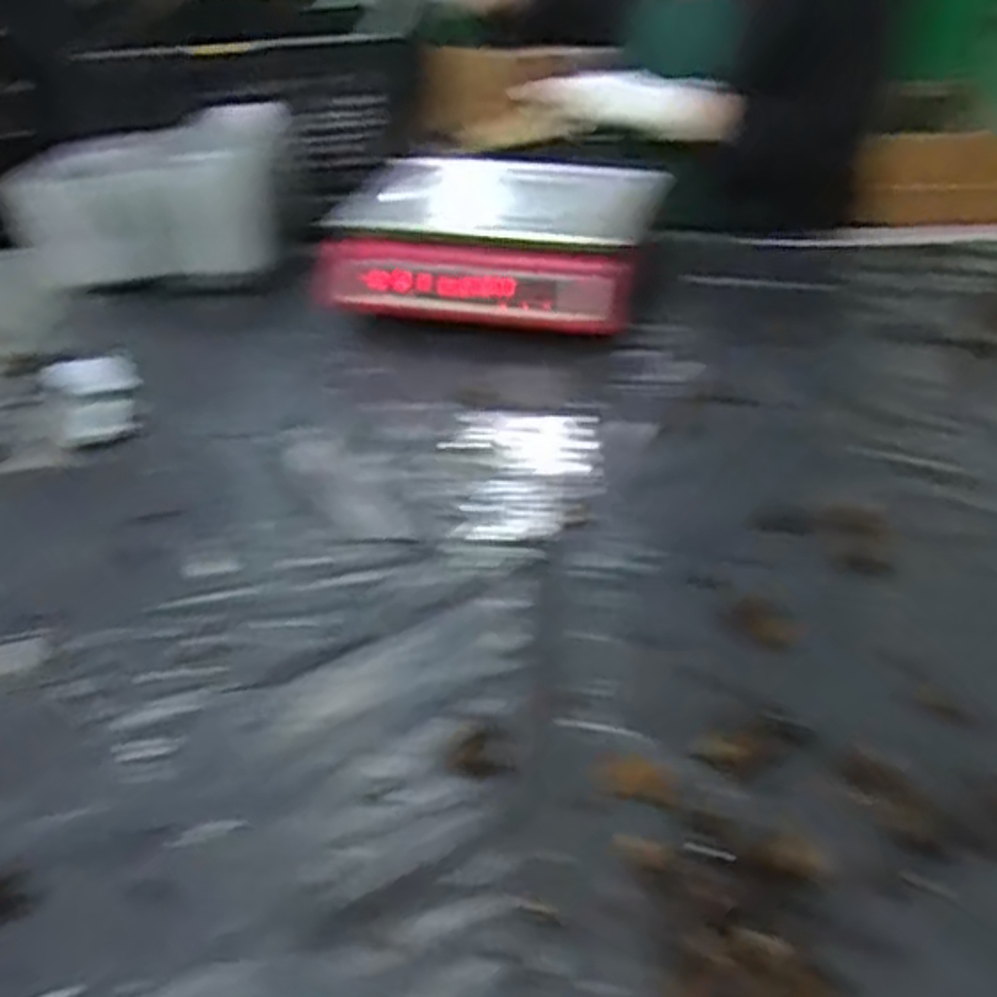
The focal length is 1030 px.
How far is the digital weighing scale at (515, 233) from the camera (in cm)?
117.4
